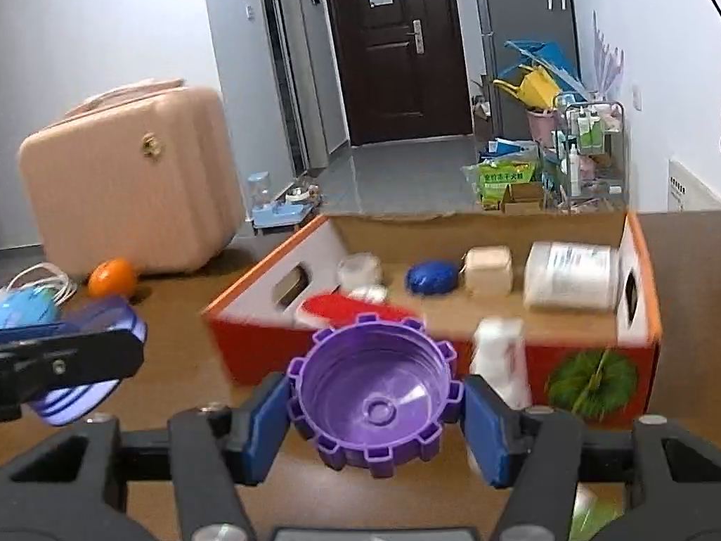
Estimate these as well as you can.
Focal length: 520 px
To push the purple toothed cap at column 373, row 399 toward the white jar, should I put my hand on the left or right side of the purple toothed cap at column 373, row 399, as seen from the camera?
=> Left.
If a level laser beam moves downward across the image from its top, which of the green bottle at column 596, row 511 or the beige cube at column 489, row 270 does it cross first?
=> The beige cube.
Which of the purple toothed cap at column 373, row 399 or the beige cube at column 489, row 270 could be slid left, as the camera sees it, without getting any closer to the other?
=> The purple toothed cap.
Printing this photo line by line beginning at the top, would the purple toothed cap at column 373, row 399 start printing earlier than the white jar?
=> No.
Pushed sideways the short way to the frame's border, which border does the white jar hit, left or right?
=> Right.
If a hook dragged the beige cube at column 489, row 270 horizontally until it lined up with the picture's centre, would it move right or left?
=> Left.
